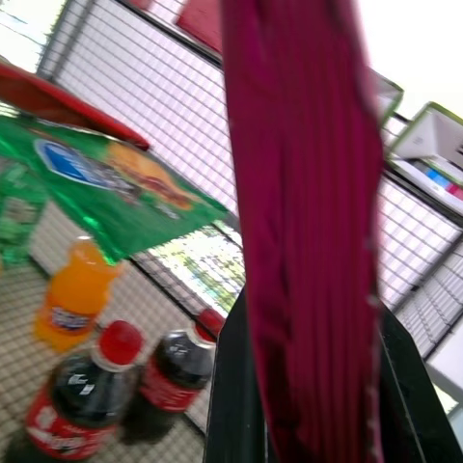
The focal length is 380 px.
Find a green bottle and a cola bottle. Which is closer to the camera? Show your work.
Green bottle: at (19, 198), depth ≈ 45.8 cm
Cola bottle: at (79, 405), depth ≈ 29.8 cm
Comparison: 29.8 < 45.8
Closer: cola bottle
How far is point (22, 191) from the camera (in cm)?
45.8
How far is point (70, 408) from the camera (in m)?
0.298
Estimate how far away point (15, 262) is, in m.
0.514
